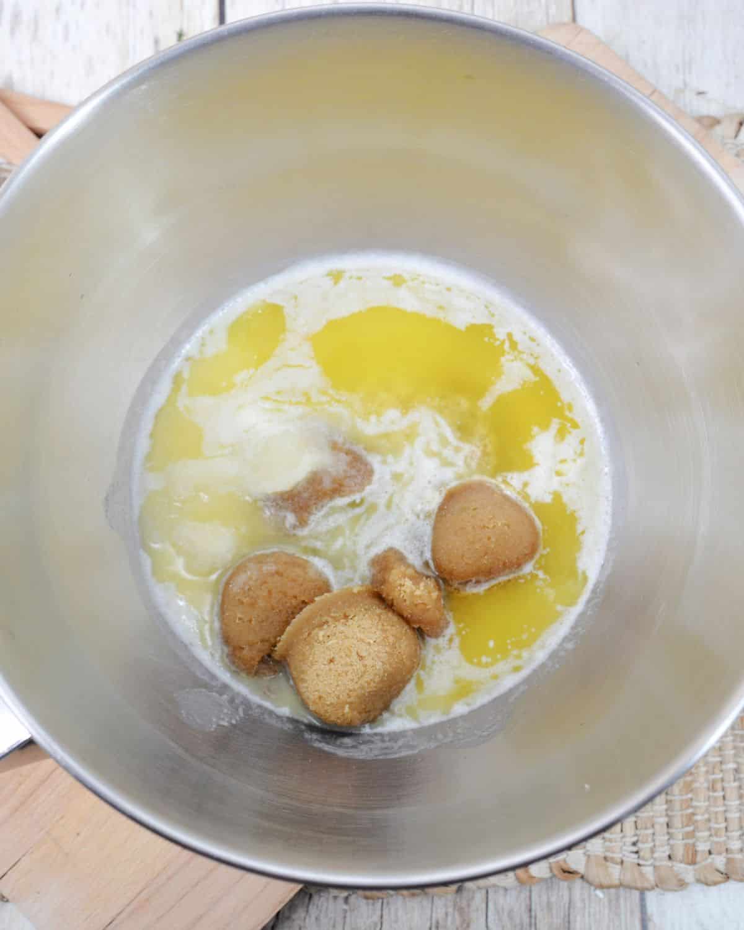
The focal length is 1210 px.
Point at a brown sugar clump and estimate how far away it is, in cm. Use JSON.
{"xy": [349, 656], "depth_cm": 37.4}
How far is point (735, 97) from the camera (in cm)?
43.5
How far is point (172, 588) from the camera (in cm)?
41.2
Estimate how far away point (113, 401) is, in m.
0.408
